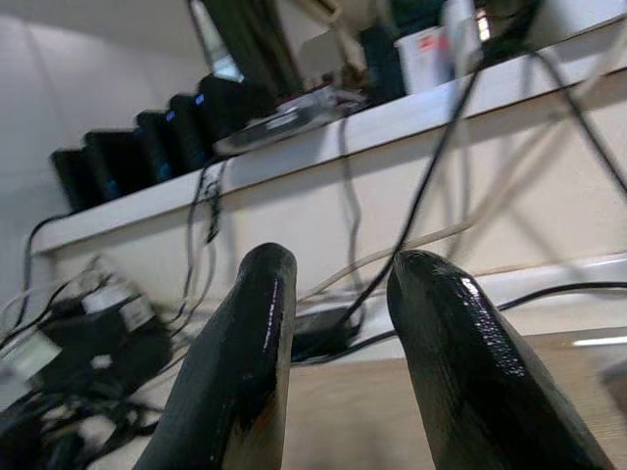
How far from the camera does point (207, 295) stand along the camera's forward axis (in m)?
0.544

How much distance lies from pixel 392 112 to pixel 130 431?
0.415m

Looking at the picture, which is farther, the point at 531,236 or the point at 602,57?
the point at 531,236

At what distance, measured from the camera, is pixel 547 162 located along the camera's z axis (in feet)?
1.207

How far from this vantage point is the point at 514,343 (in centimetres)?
6.2

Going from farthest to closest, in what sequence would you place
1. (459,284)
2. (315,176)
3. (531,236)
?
1. (315,176)
2. (531,236)
3. (459,284)

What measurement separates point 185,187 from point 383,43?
0.293 meters

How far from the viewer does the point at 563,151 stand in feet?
1.184

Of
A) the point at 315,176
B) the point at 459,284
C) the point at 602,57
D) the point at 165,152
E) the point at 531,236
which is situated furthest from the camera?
the point at 165,152

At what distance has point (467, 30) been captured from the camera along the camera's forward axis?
13.55 inches

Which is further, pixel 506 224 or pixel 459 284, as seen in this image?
pixel 506 224

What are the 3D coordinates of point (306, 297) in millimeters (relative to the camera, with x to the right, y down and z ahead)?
(-9, 83, 472)

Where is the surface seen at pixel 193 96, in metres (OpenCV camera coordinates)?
(-0.163, -0.179, 0.526)

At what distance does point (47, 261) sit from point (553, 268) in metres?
0.745

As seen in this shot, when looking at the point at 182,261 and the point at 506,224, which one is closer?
the point at 506,224

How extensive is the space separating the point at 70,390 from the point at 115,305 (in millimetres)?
112

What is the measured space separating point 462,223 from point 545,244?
0.282 feet

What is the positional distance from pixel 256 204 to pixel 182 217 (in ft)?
0.410

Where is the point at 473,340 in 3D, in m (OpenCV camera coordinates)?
(0.026, 0.018, 0.063)

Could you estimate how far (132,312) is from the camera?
1.726 ft

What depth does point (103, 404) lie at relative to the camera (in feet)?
1.450

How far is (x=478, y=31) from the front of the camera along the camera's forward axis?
0.345 m

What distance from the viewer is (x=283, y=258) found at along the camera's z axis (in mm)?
88
